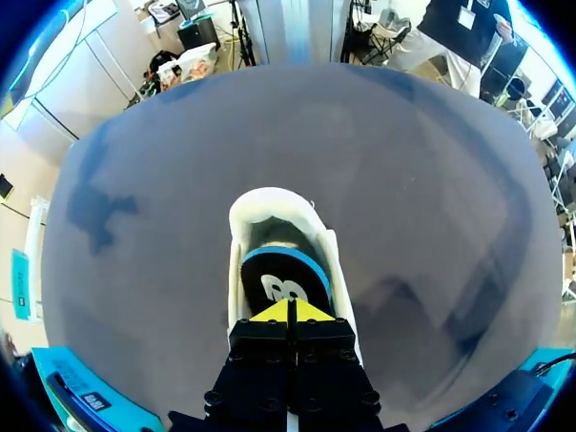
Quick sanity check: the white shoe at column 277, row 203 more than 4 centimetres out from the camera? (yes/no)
yes
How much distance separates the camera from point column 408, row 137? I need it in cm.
The depth is 24 centimetres.
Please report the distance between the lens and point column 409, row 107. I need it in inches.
Maybe 10 inches.
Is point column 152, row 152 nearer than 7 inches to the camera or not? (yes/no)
no
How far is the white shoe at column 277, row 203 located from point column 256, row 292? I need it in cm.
6 centimetres
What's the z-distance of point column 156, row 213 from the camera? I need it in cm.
24 centimetres.
